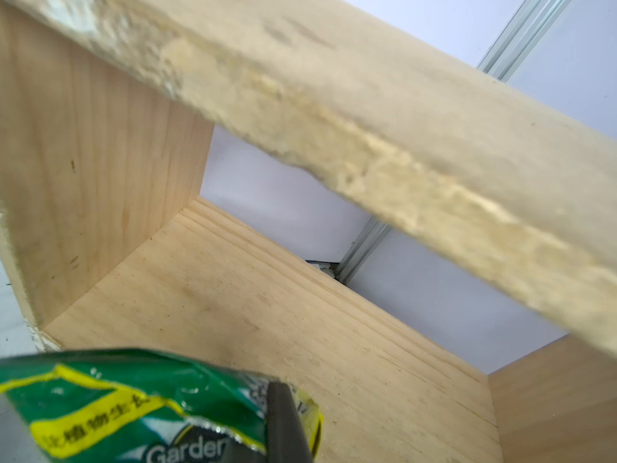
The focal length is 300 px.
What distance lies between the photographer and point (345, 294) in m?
0.340

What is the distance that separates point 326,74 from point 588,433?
1.026 ft

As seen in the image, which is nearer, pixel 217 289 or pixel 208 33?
pixel 208 33

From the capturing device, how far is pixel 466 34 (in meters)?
0.420

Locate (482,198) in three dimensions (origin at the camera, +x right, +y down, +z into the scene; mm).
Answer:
(31, -6, 59)

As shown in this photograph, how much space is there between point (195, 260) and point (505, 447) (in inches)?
12.74

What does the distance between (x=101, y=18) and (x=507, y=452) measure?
0.389 metres

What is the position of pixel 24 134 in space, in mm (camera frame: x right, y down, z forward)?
(-123, -39, 111)

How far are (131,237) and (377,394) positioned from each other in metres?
0.252

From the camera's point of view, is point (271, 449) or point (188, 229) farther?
point (188, 229)

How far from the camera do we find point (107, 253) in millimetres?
213

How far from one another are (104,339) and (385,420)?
234 millimetres

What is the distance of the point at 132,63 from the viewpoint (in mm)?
61

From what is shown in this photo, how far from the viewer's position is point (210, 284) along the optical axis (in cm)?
26.9

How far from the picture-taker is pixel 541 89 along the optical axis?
41.2 cm

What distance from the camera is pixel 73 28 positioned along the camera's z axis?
6.0 cm

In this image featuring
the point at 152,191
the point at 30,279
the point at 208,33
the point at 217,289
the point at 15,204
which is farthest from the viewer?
the point at 217,289

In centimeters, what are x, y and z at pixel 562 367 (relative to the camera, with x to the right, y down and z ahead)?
(21.2, 10.9, 29.0)

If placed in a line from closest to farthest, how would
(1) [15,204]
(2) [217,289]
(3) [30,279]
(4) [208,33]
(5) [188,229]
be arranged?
1. (4) [208,33]
2. (1) [15,204]
3. (3) [30,279]
4. (2) [217,289]
5. (5) [188,229]

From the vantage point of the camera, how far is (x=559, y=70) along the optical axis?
0.397 m

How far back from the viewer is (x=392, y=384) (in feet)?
0.954

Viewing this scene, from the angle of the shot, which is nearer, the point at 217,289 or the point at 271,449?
the point at 271,449

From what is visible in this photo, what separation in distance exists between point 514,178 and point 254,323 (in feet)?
0.752
